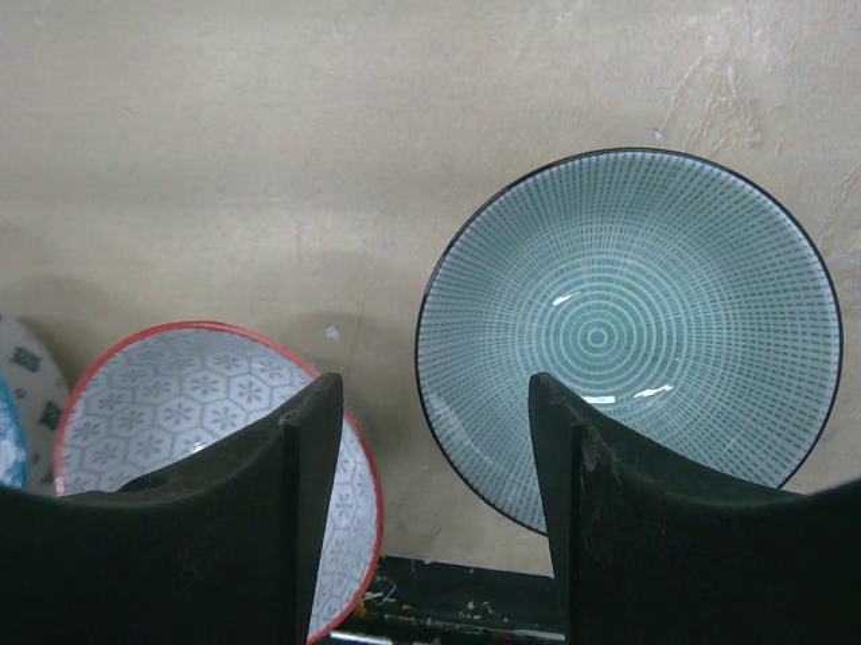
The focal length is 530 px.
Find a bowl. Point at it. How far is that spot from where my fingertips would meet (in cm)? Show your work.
Where the fingertips would meet: at (435, 385), depth: about 15.0 cm
Bowl: at (643, 276), depth: about 16.5 cm
Forward = object depth - fingertip depth = 16.5 - 15.0 = 1.5 cm
Right of the fingertips: about 6.5 cm
Down from the fingertips: about -3.3 cm
Total distance = sqrt(forward^2 + right^2 + down^2) = sqrt(1.5^2 + 6.5^2 + (-3.3)^2) = 7.4 cm
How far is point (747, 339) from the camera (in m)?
0.15
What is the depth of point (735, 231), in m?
0.14
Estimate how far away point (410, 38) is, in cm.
19.6
